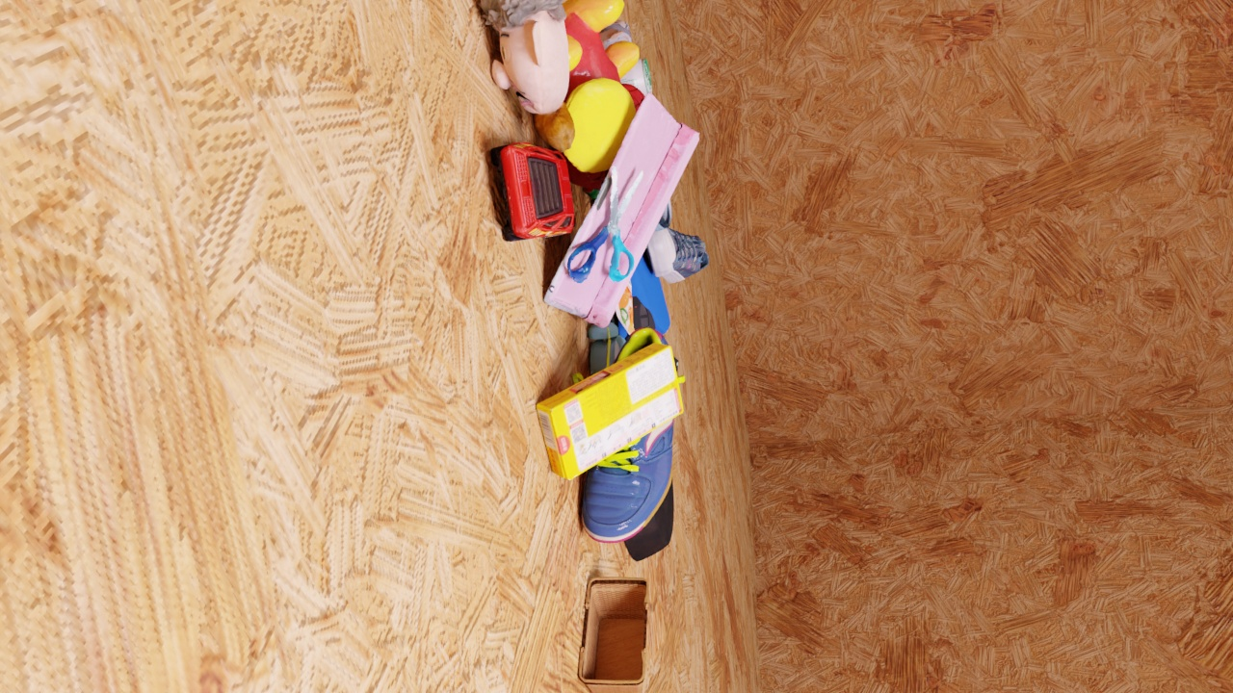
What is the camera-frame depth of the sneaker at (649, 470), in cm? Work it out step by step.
Opposite edges: (636, 332), (625, 541)
Actual size across the line of sight ≈ 22.0 cm
Size in pixels = √((636 − 625)² + (541 − 332)²) = 209 px
Focal length ≈ 880 px
Depth = focal length × actual size / size in pixels = 880 × 22.0 / 209 = 92.6 cm
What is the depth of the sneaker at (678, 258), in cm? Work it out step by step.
Opposite edges: (648, 255), (708, 255)
Actual size across the line of sight ≈ 8.8 cm
Size in pixels = 708 − 648 = 60 px
Depth = focal length × actual size / size in pixels = 880 × 8.8 / 60 = 129.1 cm
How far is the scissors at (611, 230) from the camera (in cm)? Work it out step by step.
Opposite edges: (635, 174), (627, 278)
Actual size across the line of sight ≈ 10.2 cm
Size in pixels = √((635 − 627)² + (278 − 174)²) = 104 px
Depth = focal length × actual size / size in pixels = 880 × 10.2 / 104 = 86.3 cm
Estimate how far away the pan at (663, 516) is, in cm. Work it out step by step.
Opposite edges: (649, 310), (641, 560)
Actual size across the line of sight ≈ 33.1 cm
Size in pixels = √((649 − 641)² + (560 − 310)²) = 250 px
Depth = focal length × actual size / size in pixels = 880 × 33.1 / 250 = 116.5 cm
